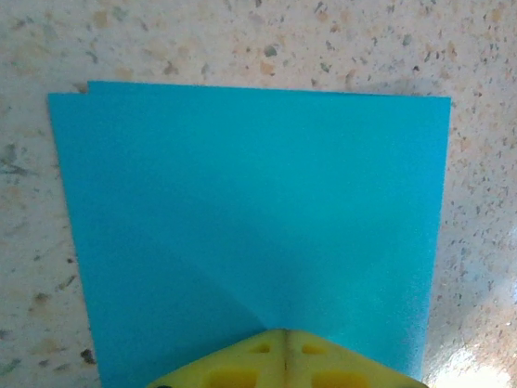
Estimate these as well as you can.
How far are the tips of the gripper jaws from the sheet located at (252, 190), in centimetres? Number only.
4.3
